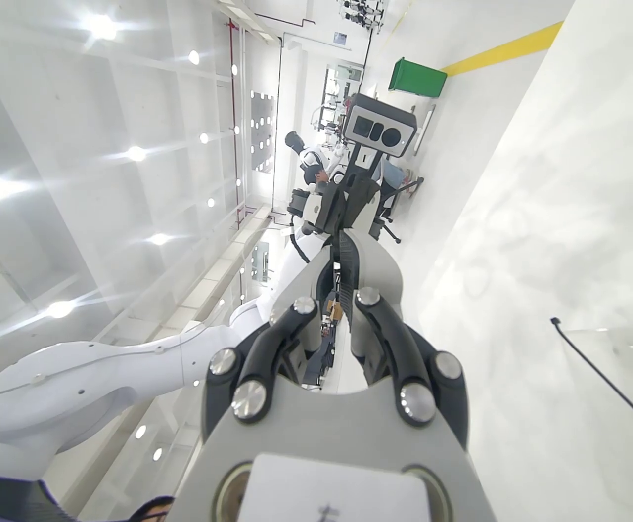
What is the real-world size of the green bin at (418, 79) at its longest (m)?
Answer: 0.50 metres
